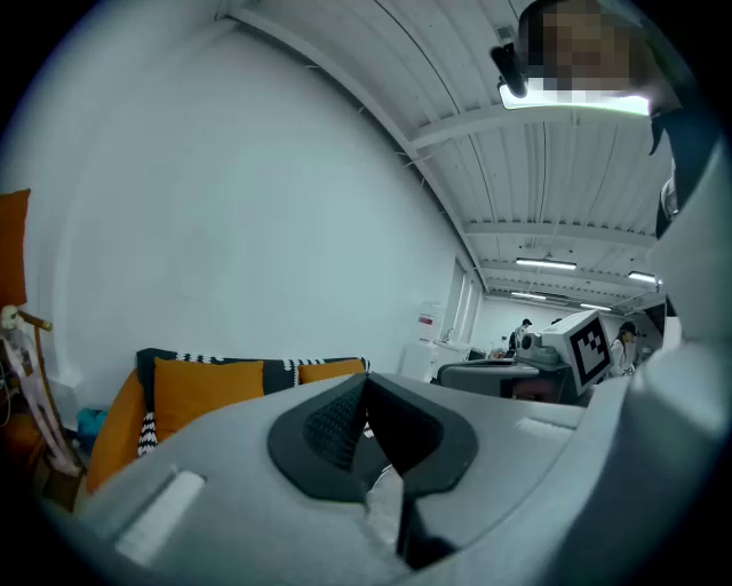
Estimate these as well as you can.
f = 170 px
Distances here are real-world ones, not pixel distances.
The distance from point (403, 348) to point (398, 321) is 39.4 centimetres.
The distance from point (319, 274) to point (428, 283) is 163.0 centimetres.
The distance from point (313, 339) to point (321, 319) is 14.7 centimetres.
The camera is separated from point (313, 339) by 115.0 centimetres.
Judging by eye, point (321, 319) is 118.4 centimetres from the camera.
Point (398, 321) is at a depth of 185.8 centimetres.
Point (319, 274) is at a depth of 114.2 centimetres.
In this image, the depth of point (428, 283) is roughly 228.0 centimetres.
